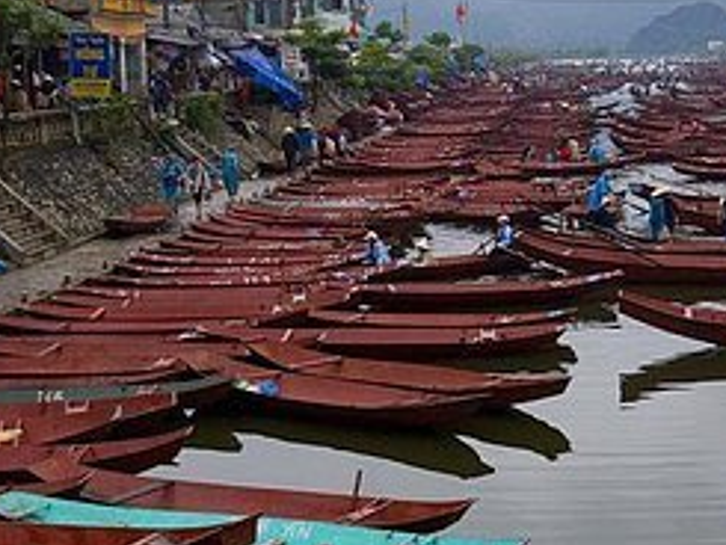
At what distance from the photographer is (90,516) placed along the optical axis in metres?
13.7

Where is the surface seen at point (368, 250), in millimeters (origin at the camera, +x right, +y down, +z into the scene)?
(127, -419, 29054)

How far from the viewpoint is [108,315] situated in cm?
2312

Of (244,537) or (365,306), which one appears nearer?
(244,537)

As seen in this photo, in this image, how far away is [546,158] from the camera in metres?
50.8

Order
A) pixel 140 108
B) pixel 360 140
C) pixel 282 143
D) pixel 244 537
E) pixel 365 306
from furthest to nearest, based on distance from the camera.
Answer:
1. pixel 360 140
2. pixel 282 143
3. pixel 140 108
4. pixel 365 306
5. pixel 244 537

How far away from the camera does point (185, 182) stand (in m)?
40.4

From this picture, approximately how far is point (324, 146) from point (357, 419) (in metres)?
34.0

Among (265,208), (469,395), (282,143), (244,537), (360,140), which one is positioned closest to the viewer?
(244,537)

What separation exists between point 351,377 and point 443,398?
195 cm

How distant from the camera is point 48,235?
31.0 metres

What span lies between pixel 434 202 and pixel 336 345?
17.7 metres

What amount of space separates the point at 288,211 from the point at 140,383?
17512 mm

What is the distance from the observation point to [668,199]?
34.9 m

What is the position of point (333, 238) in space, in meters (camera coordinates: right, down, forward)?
(-0.60, -0.70, 31.87)

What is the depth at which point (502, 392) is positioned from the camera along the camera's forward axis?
18.1 metres

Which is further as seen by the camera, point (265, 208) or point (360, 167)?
point (360, 167)

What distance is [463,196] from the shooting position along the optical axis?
39.5 meters

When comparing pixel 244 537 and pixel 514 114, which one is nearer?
pixel 244 537

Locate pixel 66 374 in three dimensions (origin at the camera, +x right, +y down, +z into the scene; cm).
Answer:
(-362, 127, 1916)

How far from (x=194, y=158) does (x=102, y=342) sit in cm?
2267

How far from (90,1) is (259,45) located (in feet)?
60.6

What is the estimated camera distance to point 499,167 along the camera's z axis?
46930 mm
